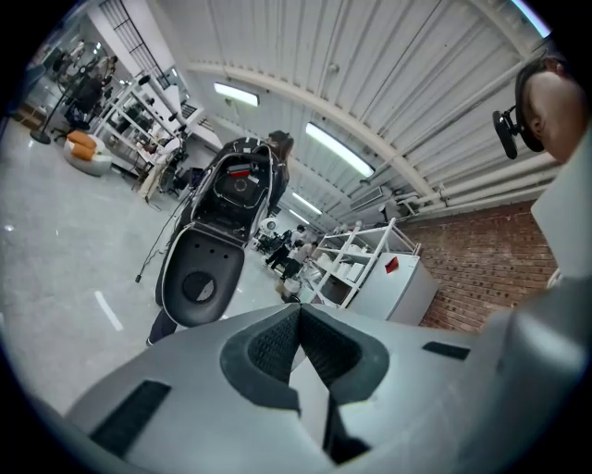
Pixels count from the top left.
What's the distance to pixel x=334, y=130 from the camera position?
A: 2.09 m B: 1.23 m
A
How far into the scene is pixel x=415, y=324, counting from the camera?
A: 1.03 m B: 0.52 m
A
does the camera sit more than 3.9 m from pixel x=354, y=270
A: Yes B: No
B
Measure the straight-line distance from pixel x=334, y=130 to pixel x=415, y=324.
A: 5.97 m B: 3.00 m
B
